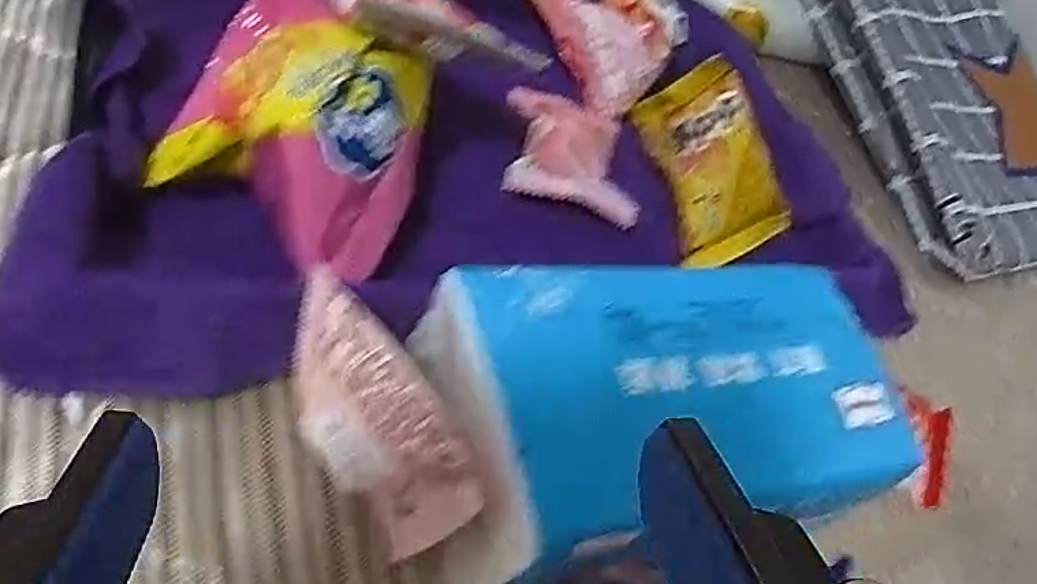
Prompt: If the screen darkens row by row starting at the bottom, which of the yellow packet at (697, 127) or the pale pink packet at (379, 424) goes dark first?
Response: the pale pink packet

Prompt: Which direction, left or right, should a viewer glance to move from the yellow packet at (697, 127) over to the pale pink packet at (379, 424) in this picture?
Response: left

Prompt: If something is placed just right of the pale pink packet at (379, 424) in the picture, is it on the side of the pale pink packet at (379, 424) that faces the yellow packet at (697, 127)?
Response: yes

